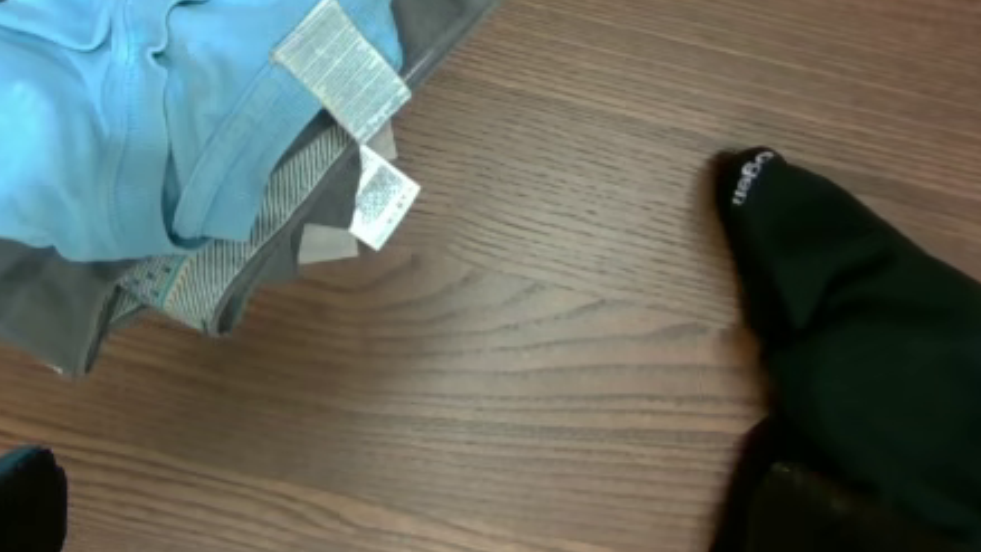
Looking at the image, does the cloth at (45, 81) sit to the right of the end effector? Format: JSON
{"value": false}
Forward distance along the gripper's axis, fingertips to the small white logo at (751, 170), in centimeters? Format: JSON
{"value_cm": 23.3}
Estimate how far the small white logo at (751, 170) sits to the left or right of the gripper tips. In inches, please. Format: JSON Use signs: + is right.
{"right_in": 6.0}
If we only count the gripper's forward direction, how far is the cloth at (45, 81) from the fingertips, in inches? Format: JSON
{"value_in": 6.6}
